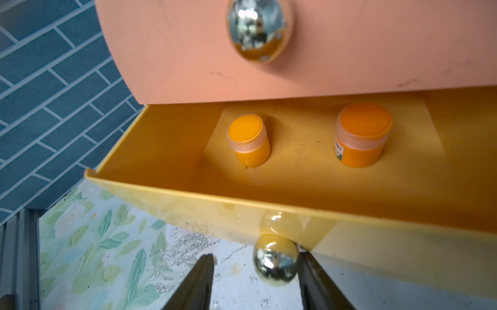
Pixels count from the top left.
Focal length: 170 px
Compute the left/right, up/down and forward/back components of the move to the brass knob at (x=259, y=21), in the hand frame. Answer: Right 2 millimeters, up 99 millimeters, forward 1 millimeter.
